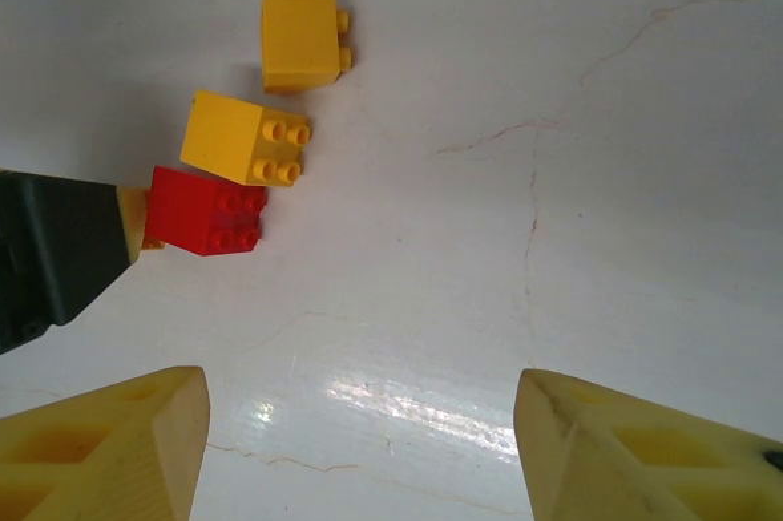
**In image terms, is the red brick left of the end effector?
Options: Yes | No**
Yes

**How far ahead of your fingertips is the red brick, counting only the way the gripper faces?
Options: 0.057 metres | 0.120 metres**
0.120 metres

